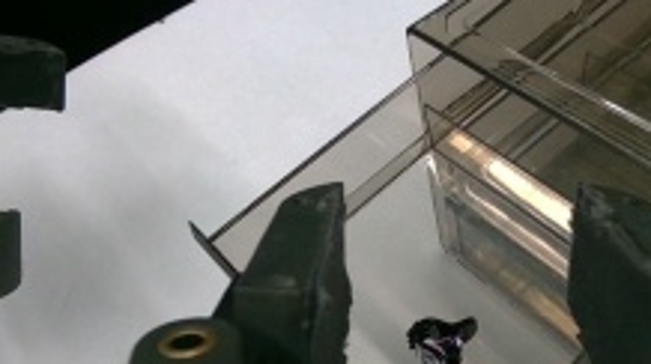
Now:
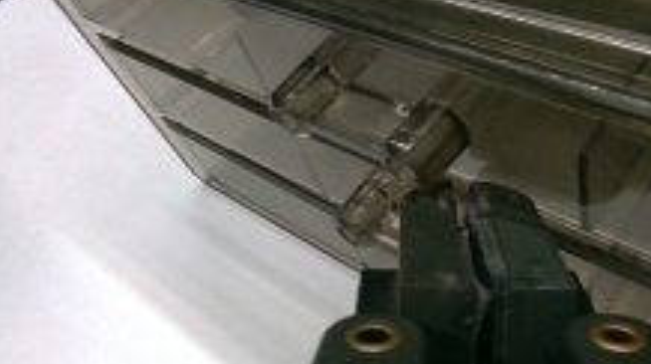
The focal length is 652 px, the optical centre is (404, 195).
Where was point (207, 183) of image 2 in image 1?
[447, 252]
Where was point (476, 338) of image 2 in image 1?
on the gripper
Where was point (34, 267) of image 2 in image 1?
hidden
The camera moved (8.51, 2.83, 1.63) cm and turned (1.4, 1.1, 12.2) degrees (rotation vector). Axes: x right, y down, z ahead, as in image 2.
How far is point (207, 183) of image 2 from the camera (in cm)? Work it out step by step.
Match in image 1: (447, 252)
Lens distortion: small
Corrected for the turn = (447, 252) rotated by (-1.4, -1.1, -12.2) degrees = (447, 259)
Disparity in x = 447 − 207 = 240 px
Pixels from centre = 447 − 404 = 43 px
Depth = (focal length × move right − pixels from centre × move ahead) / disparity = (652 × 8.51 − 43 × 1.63) / 240 = (5548.52 − 70.09) / 240 = 5478.43 / 240 = 22.8 cm
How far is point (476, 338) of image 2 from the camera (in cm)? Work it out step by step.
Match in image 1: it moves with the camera, so can't triangulate
Depth by eye ≈ 7.5 cm
